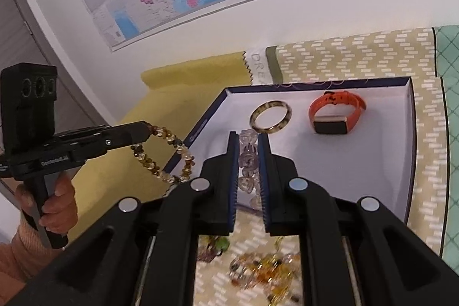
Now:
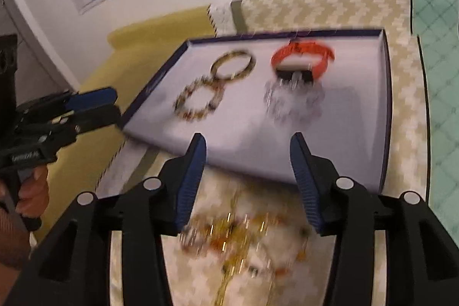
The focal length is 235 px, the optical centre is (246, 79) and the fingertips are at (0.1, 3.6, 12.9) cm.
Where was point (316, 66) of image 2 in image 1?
[350, 117]
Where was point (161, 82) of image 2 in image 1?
[203, 130]
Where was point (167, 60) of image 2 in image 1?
[208, 109]
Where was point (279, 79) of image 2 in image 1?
[316, 130]
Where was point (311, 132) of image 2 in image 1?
[345, 179]
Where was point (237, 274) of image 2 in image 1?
[281, 301]
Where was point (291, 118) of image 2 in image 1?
[327, 167]
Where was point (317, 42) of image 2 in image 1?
[350, 92]
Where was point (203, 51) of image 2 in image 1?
[242, 99]
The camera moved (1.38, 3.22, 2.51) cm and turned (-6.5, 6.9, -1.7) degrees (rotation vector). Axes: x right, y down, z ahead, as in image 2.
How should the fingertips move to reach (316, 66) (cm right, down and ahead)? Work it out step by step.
Match in image 1: (350, 117)
Lens distortion: too large to triangulate
Depth ≈ 24.0 cm
Right of the camera ≈ 7.4 cm
Down from the camera ≈ -1.4 cm
From the fingertips = (right, down, depth) - fingertips = (7.4, -1.4, 24.0) - (0.1, 3.6, 12.9) = (7.3, -5.0, 11.1) cm
Between the fingers? no
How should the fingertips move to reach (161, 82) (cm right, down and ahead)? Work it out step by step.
Match in image 1: (203, 130)
Lens distortion: too large to triangulate
Depth ≈ 33.5 cm
Right of the camera ≈ -12.8 cm
Down from the camera ≈ 0.3 cm
From the fingertips = (right, down, depth) - fingertips = (-12.8, 0.3, 33.5) - (0.1, 3.6, 12.9) = (-12.9, -3.3, 20.6) cm
Between the fingers? no
